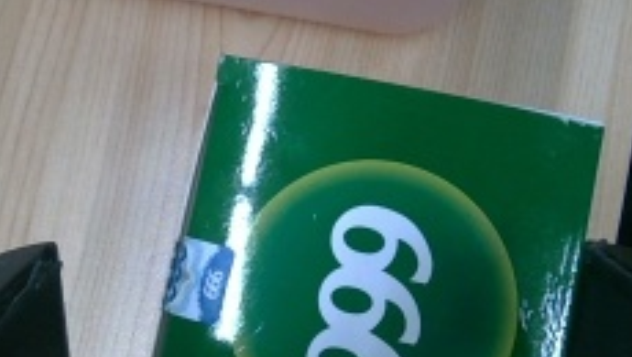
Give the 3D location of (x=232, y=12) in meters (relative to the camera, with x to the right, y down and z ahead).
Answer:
(-0.029, -0.055, 0.204)

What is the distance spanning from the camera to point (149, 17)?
203 millimetres

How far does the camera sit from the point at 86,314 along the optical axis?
18.4 cm

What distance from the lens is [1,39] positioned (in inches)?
7.90

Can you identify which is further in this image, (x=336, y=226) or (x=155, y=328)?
(x=155, y=328)

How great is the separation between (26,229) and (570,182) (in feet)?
0.529

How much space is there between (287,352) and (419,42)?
0.411ft

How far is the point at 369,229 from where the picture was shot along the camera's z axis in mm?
115

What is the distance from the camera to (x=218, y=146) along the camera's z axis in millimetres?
116

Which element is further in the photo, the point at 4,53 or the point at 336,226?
the point at 4,53

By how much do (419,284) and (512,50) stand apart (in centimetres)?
11.5

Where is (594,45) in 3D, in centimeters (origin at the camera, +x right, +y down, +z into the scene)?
(8.7, -4.1, 20.2)

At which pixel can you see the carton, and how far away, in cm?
[375, 350], 11.0 cm

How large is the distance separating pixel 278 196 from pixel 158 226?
87 millimetres

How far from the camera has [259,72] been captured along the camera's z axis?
0.392 feet

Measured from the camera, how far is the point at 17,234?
189mm

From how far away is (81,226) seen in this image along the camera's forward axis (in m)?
0.189

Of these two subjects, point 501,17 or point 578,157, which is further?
point 501,17
